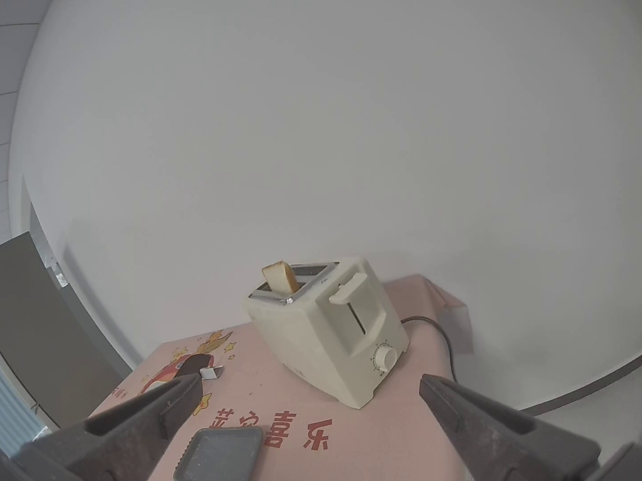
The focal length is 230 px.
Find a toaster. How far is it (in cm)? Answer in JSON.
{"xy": [321, 338], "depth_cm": 23.5}
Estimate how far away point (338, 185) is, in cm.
45.0
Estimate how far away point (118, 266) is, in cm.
82.2
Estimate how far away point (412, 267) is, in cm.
49.0
